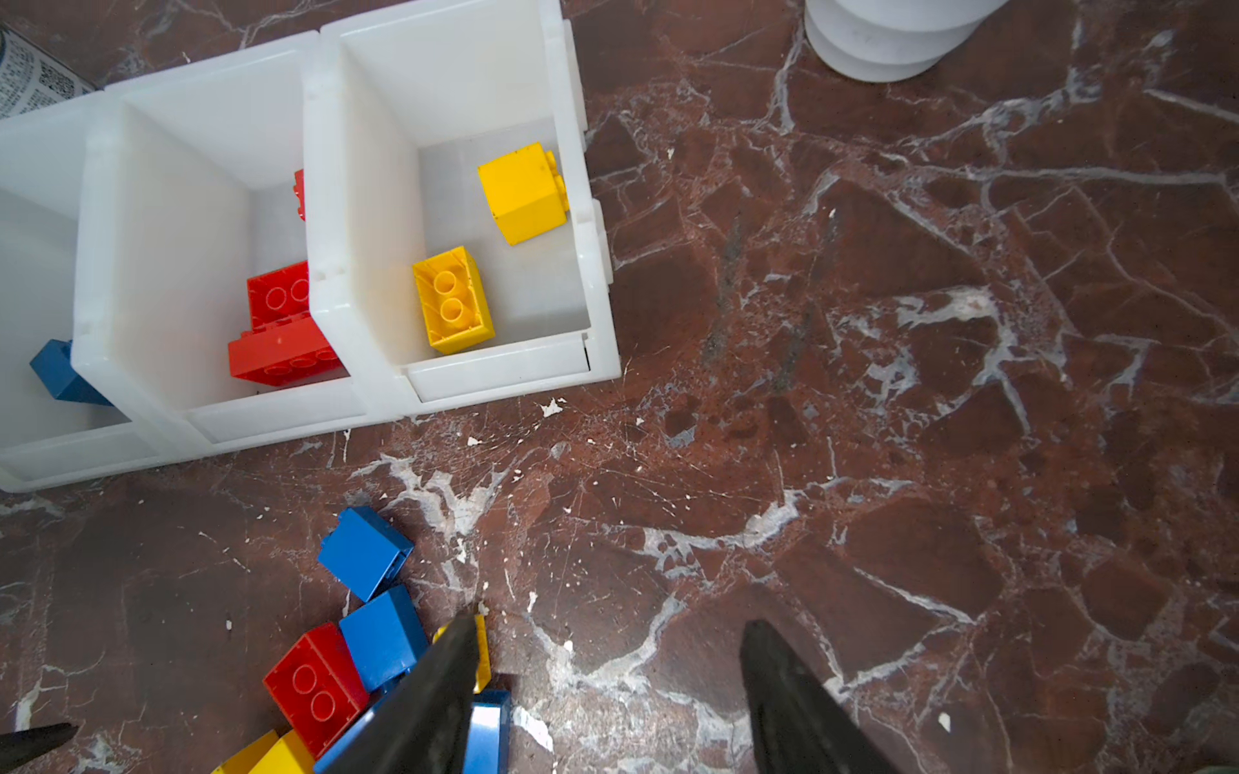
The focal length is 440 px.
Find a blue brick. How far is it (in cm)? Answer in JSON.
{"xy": [363, 555], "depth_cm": 23.9}
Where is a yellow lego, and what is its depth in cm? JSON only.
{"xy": [523, 184], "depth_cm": 24.3}
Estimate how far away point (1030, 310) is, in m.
0.235
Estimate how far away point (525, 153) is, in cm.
24.6
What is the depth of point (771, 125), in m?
0.269
